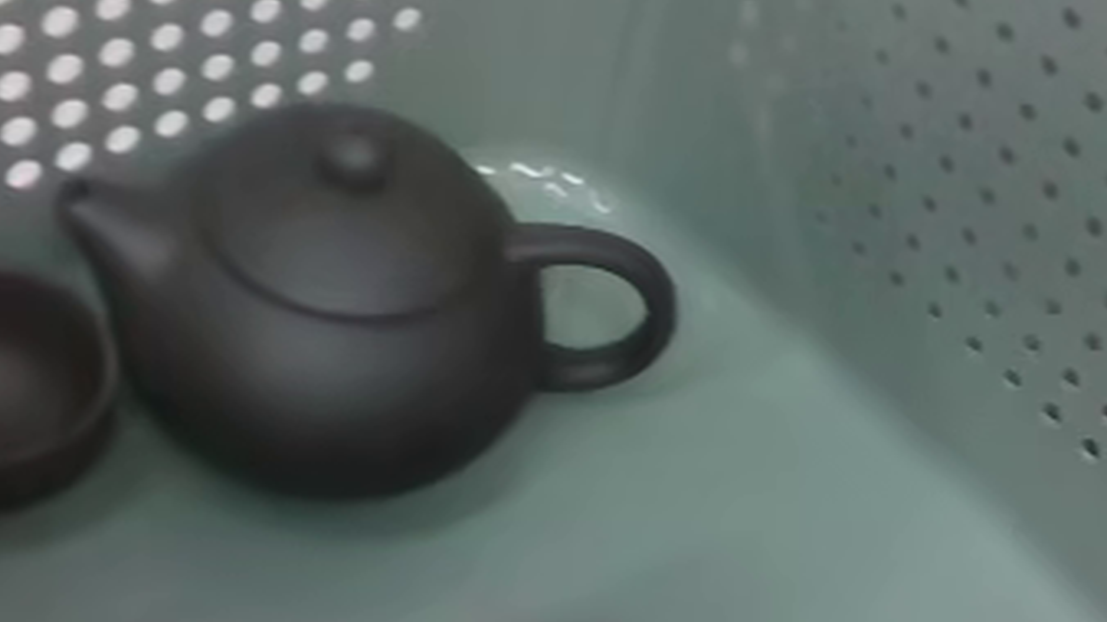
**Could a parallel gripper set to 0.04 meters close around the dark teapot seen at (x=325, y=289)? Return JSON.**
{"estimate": false}

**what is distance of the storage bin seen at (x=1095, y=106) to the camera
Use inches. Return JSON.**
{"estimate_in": 13.3}

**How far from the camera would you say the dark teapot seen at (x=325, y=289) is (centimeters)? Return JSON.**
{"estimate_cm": 34.2}

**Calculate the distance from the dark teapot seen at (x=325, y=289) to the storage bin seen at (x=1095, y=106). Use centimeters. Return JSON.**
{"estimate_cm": 13.5}

